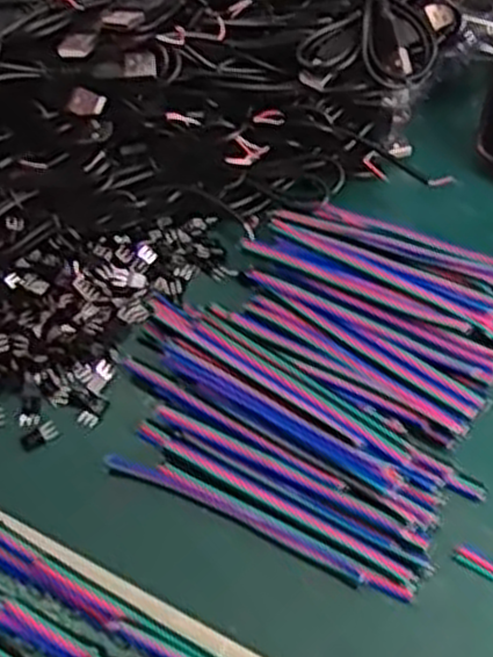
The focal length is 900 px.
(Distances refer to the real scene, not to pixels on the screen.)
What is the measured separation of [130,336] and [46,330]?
0.102 feet

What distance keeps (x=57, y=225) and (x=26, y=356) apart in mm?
57

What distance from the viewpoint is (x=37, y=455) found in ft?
1.128

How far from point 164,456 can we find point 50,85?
16.5 cm

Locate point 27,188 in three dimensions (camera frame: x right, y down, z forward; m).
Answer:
(-0.090, -0.059, 0.387)

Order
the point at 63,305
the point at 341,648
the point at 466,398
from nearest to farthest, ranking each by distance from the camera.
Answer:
the point at 341,648 → the point at 466,398 → the point at 63,305

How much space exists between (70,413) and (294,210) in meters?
0.117

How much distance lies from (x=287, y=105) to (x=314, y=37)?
32 millimetres

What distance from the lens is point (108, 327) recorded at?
1.193ft

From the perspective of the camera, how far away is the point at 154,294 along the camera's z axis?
36.8 cm

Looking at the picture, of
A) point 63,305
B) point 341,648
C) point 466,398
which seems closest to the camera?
point 341,648

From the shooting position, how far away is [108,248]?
38.0 cm

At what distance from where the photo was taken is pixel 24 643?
30.5 cm

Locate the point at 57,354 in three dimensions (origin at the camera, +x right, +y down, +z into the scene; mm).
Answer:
(-70, 8, 359)

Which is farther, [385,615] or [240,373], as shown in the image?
[240,373]

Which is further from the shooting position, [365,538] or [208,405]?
[208,405]

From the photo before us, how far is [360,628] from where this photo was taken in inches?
11.59

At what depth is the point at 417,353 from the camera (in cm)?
33.9

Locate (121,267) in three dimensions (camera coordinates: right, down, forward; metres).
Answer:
(-0.050, -0.026, 0.375)

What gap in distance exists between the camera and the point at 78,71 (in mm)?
382

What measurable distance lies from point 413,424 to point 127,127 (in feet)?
0.600

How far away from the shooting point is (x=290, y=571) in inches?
11.99

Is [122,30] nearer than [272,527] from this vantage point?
No
